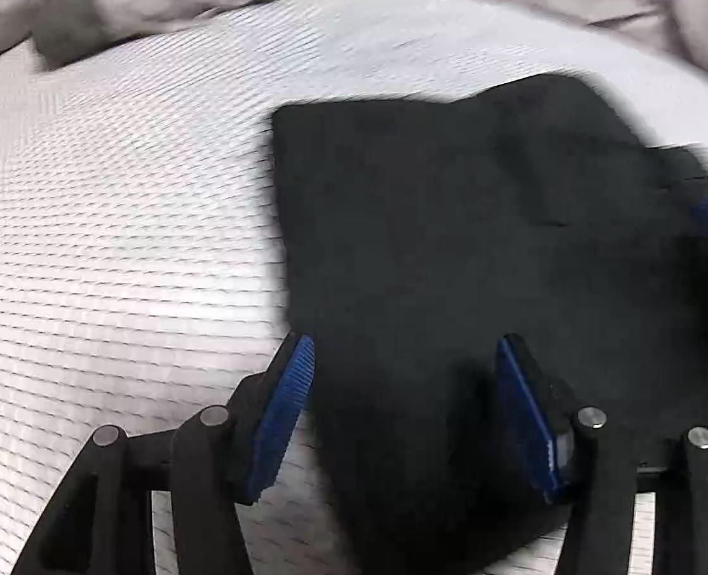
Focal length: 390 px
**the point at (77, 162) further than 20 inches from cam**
No.

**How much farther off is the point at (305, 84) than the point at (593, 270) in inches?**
4.3 inches farther.

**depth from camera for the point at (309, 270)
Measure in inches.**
Its depth is about 6.2 inches.

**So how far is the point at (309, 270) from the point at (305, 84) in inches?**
Approximately 7.5 inches.

